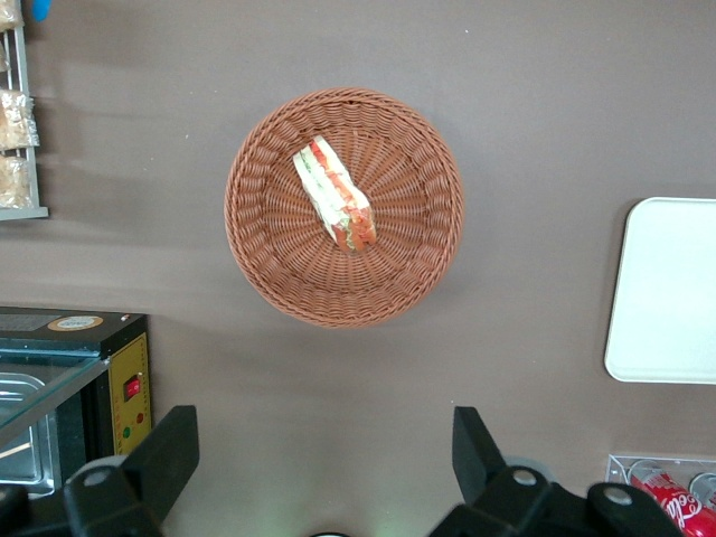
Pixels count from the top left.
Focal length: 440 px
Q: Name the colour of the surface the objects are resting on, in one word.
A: Grey
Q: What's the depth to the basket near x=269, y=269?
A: 57.3 centimetres.
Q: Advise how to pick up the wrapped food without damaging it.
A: Grip it gently around the middle so the soft filling isn't squashed.
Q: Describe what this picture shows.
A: A wrapped sandwich lies in a round woven basket on a grey surface, with a white tray, red drink cans, a small oven-like appliance and a rack of bagged items around it.
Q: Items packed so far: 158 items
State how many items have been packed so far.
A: 158 items
